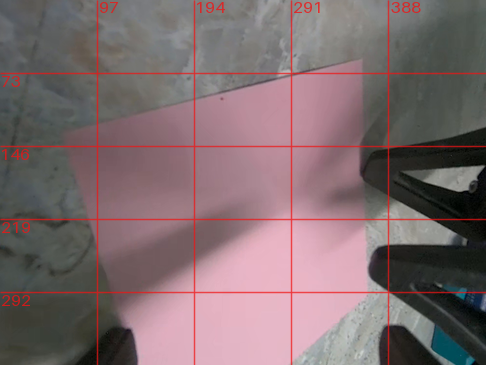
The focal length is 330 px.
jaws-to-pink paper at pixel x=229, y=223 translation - left: 9 mm, then up: 16 mm, then forward: 31 mm
